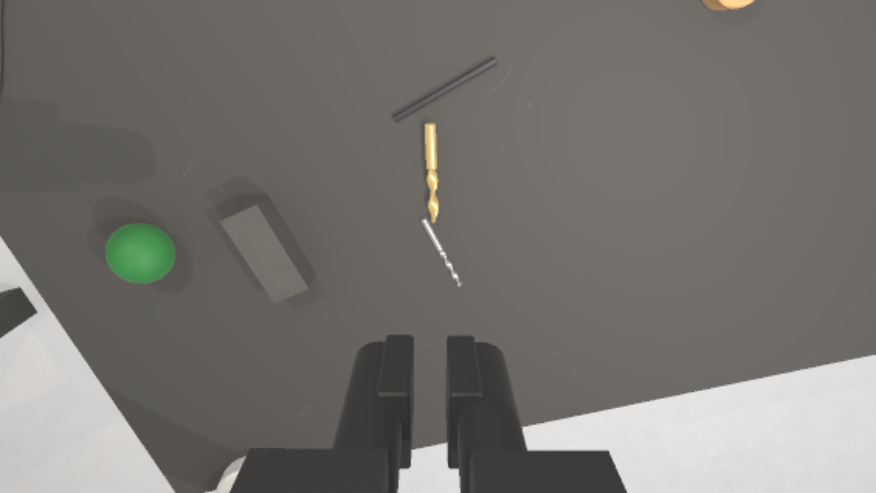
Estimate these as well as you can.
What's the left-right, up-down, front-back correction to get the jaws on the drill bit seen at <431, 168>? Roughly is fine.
Right: 0 cm; up: 1 cm; forward: 23 cm
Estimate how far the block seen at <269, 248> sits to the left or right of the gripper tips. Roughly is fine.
Left: 11 cm
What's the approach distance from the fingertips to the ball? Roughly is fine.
20 cm
